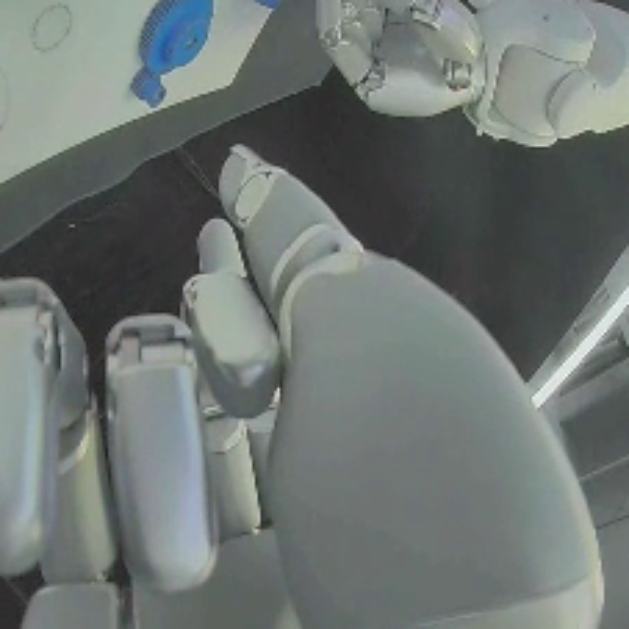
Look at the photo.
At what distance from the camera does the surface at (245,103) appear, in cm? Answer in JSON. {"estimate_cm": 49.6}
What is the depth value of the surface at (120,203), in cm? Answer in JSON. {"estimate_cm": 75.5}
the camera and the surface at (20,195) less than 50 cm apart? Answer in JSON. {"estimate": true}
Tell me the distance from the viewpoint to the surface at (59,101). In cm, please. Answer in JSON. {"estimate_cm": 18.6}
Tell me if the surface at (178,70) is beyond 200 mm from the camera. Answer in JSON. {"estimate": true}
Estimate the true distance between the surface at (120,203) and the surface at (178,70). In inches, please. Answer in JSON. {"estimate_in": 22.2}
